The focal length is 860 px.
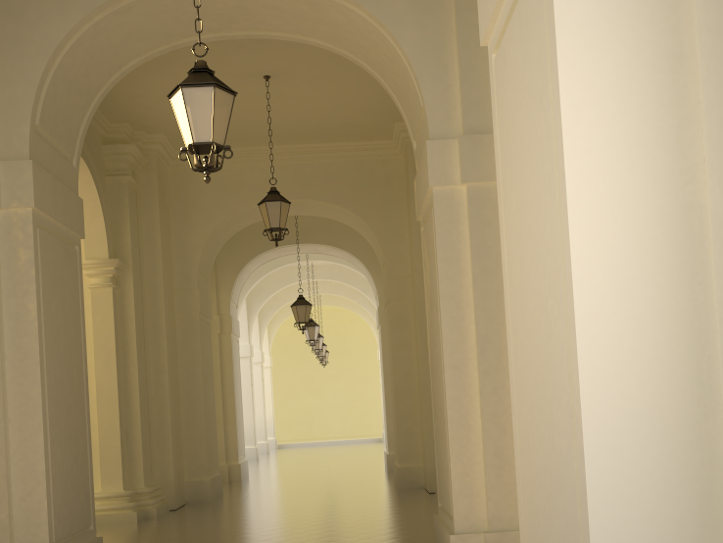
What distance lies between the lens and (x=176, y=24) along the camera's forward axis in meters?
9.10

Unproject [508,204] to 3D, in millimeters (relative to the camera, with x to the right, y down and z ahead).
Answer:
(758, -339, 4466)

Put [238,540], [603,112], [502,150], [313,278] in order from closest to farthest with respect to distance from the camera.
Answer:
1. [603,112]
2. [502,150]
3. [238,540]
4. [313,278]

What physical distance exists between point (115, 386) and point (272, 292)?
53.0 ft

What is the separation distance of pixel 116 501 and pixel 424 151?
8534mm

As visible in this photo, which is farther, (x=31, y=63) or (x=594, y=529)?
(x=31, y=63)

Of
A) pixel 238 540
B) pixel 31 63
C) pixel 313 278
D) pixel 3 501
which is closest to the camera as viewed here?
pixel 3 501

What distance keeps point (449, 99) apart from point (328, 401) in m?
35.3

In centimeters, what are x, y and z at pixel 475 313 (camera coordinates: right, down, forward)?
(103, 38, 769)

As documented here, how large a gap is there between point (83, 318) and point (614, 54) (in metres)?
7.00

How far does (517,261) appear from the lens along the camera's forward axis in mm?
4297

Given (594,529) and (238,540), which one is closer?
(594,529)

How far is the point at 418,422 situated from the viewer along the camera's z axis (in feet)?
52.5

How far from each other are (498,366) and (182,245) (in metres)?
10.1

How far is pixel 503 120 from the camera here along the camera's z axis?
4.55 meters

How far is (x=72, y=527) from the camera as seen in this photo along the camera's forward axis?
8.05 m

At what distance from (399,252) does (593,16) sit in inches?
515

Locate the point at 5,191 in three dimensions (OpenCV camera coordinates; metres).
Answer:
(-3.16, -0.69, 7.86)

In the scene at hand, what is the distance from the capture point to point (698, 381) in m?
3.23

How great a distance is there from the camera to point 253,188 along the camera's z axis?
16663mm

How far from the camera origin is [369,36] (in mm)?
8712

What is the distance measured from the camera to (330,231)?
21.1 meters
